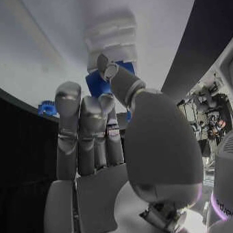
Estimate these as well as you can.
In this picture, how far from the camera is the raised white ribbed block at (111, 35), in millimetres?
It's 85 mm away.
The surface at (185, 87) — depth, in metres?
Somewhere near 0.200 m.
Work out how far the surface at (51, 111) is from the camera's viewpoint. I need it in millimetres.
Approximately 232 mm.
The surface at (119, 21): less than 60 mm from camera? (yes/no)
no
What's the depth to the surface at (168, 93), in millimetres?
I'd estimate 226 mm.
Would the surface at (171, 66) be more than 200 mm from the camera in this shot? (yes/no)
no
